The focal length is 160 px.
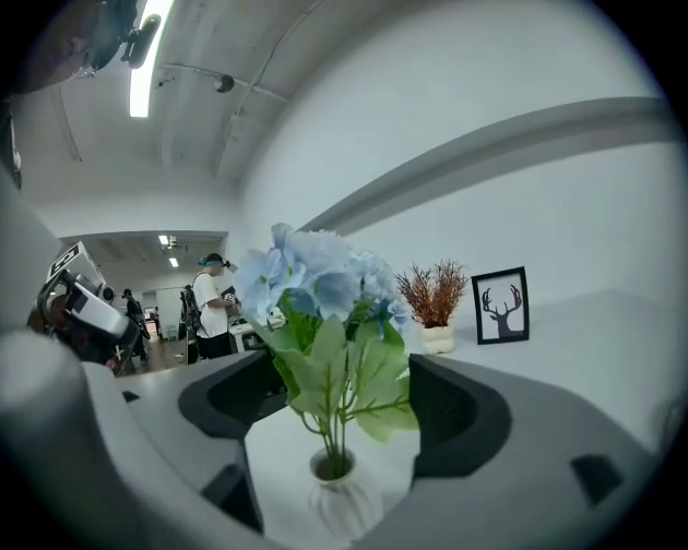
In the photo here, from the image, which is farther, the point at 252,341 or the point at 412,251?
the point at 252,341

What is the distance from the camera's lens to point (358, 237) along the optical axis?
3.376 ft

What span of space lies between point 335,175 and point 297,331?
41.61 inches

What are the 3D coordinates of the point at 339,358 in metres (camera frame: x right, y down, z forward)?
(-0.002, 0.040, 0.075)

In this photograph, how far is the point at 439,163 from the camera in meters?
0.639

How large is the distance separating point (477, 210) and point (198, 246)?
16.912ft

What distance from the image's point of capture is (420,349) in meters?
0.470

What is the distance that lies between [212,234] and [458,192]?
289.5 cm

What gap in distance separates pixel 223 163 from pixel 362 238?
2.520 metres

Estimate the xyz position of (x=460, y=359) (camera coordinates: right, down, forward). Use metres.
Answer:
(0.301, 0.217, 0.351)

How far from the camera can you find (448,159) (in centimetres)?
61.4

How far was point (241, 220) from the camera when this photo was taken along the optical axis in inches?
86.49

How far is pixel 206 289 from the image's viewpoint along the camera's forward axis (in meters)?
1.358

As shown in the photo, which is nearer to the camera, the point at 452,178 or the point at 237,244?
the point at 452,178

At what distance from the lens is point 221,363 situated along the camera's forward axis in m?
0.054

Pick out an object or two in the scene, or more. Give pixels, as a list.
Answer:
- vase (336, 509)

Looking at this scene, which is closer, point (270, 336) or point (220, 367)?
point (220, 367)

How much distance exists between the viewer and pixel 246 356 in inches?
2.51
